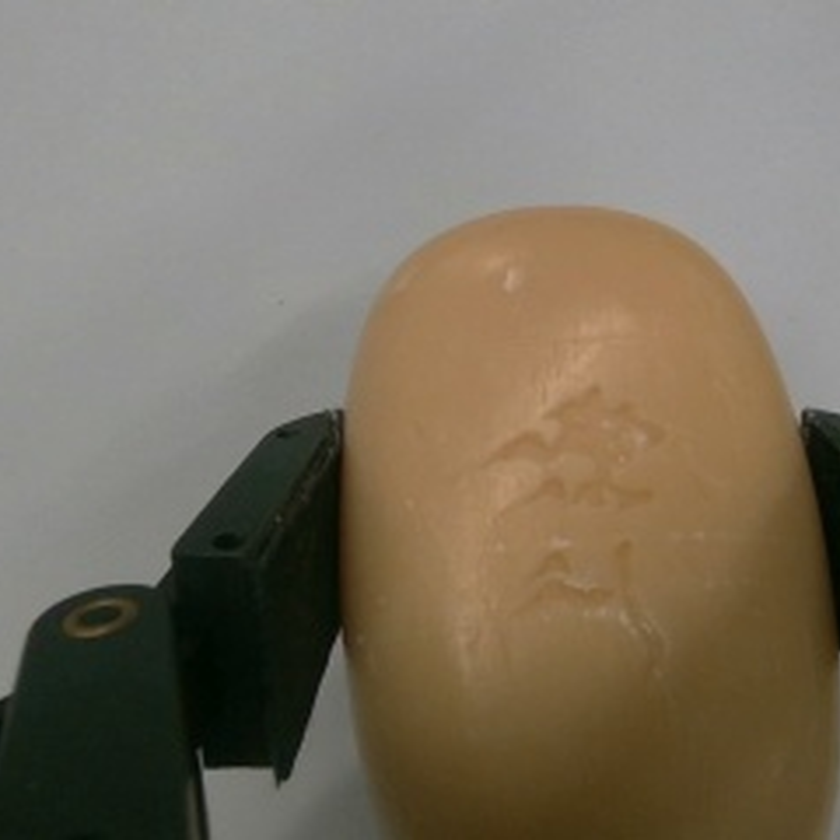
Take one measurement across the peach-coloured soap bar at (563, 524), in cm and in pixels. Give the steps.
Actual size ≈ 5.3 cm
Opposite edges: (344, 524), (817, 524)
Apparent size = 817 − 344 = 473 px
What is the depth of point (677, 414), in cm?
8.2
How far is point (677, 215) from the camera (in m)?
0.165
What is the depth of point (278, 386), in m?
0.150
